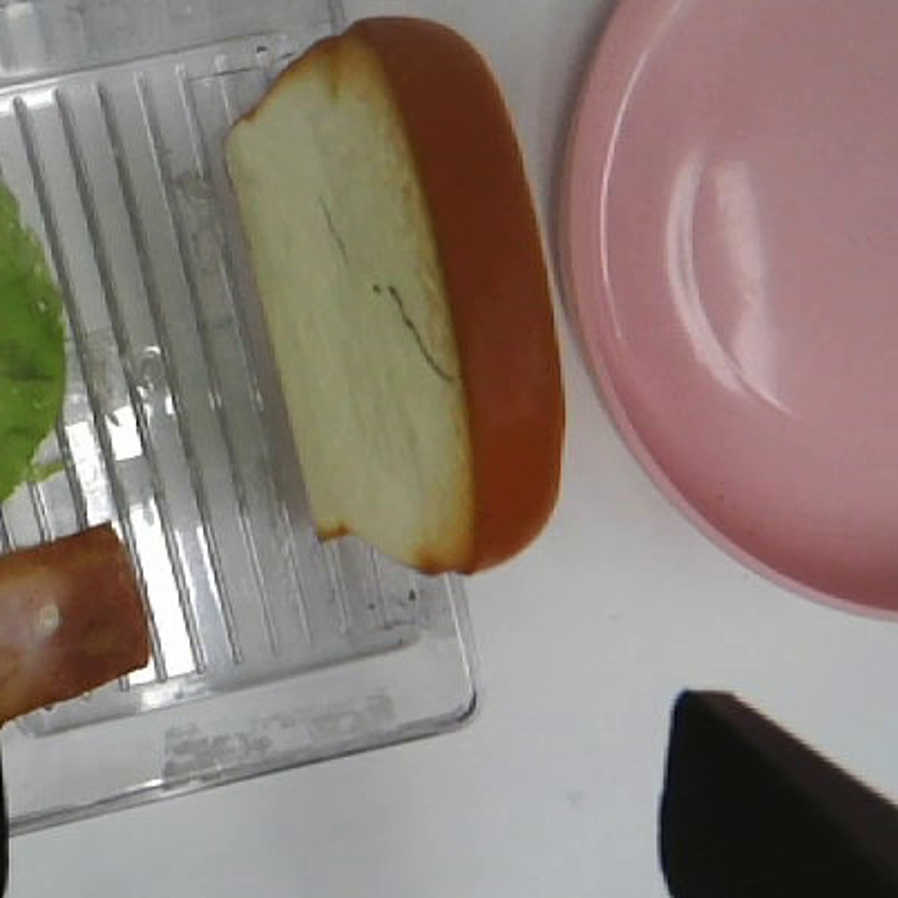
(1) If this image were split down the middle into two tiles, which tile would lack the bacon, right or left?
Solution: right
(2) Would turning the camera left reduce the error in centring the bacon?
Solution: yes
(3) Going by the picture, should the plate at <805, 184> be shifted right or left to make it less off-centre?
Solution: left
